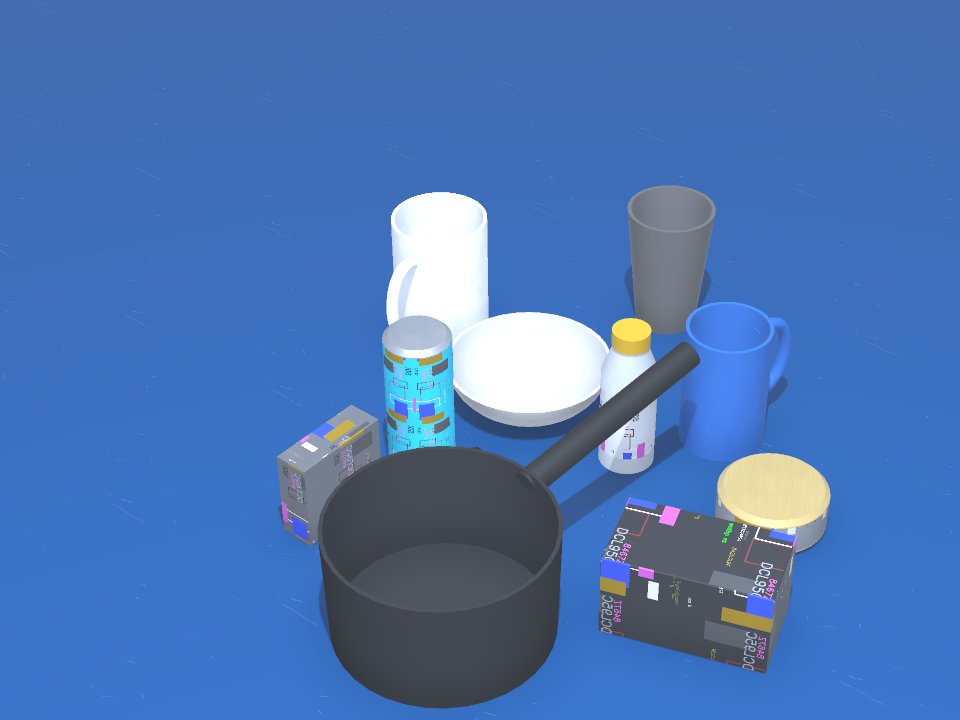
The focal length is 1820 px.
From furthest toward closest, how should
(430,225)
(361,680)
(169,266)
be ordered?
(169,266), (430,225), (361,680)

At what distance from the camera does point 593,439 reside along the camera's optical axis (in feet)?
4.34

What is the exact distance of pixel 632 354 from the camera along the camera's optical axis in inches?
54.38

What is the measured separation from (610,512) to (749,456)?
0.379ft

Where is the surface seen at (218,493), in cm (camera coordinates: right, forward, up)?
(-20.6, 143.2, -10.5)

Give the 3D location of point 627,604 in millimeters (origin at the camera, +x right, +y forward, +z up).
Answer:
(104, 1281, -172)

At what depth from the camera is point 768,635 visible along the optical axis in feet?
4.10

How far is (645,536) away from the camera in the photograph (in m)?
1.28

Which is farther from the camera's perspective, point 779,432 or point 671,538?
point 779,432

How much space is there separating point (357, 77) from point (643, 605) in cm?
88.0

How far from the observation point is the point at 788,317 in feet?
5.28

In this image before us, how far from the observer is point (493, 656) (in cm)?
123.0

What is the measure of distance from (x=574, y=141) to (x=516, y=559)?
0.63 meters

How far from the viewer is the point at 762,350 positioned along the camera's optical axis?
1398 millimetres

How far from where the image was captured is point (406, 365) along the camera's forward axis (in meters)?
1.36

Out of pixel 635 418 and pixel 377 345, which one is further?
pixel 377 345

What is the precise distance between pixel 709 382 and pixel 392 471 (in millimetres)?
264
